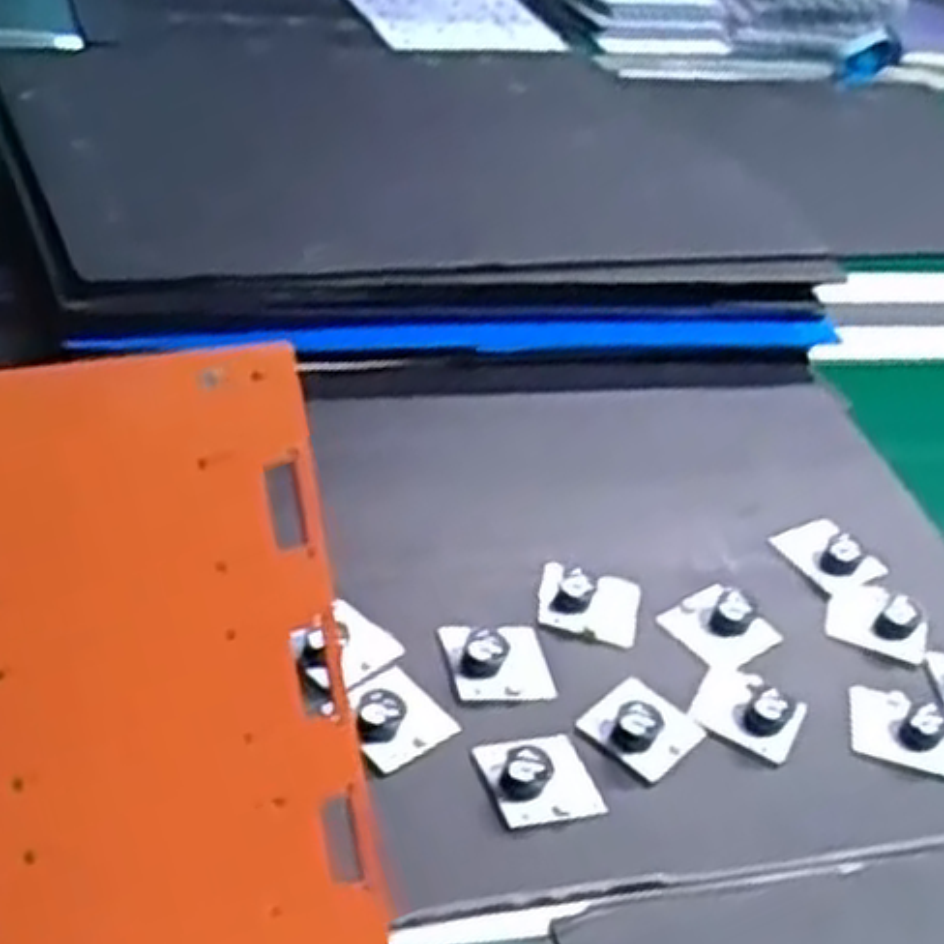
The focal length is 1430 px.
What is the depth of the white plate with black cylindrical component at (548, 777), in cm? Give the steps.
Edge pixels: (473, 748), (607, 812)
Real size ≈ 6.7 cm
Size in the image = √((607 - 473)² + (812 - 748)²) = 148 px
Distance = focal length × real size / size in the image = 1430 × 6.7 / 148 = 64.7 cm
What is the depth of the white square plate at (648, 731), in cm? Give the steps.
Edge pixels: (597, 701), (679, 762)
Real size ≈ 4.9 cm
Size in the image = √((679 - 597)² + (762 - 701)²) = 102 px
Distance = focal length × real size / size in the image = 1430 × 4.9 / 102 = 68.7 cm
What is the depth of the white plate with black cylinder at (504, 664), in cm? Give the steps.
Edge pixels: (439, 628), (556, 696)
Real size ≈ 6.6 cm
Size in the image = √((556 - 439)² + (696 - 628)²) = 135 px
Distance = focal length × real size / size in the image = 1430 × 6.6 / 135 = 69.9 cm
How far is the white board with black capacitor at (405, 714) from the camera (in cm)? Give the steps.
Edge pixels: (367, 764), (450, 715)
Real size ≈ 4.4 cm
Size in the image = √((450 - 367)² + (764 - 715)²) = 96 px
Distance = focal length × real size / size in the image = 1430 × 4.4 / 96 = 65.5 cm
